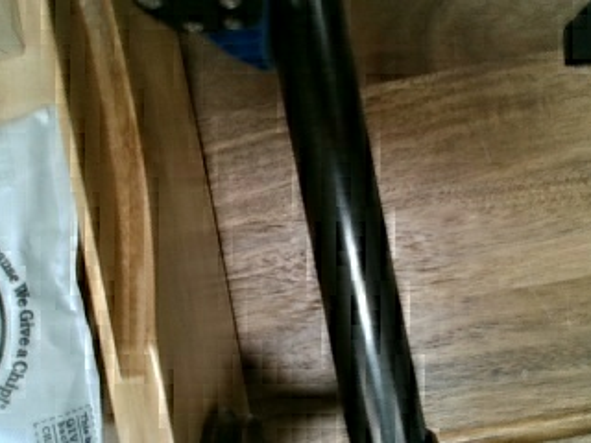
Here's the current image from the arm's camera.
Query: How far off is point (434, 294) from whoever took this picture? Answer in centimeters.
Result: 21.7 centimeters
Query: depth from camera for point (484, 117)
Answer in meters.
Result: 0.214 meters
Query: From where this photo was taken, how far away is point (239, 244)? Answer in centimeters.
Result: 22.2 centimeters
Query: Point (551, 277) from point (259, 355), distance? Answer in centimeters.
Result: 11.5 centimeters
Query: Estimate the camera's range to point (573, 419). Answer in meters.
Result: 0.216 meters
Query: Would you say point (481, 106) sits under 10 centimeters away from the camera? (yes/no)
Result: No
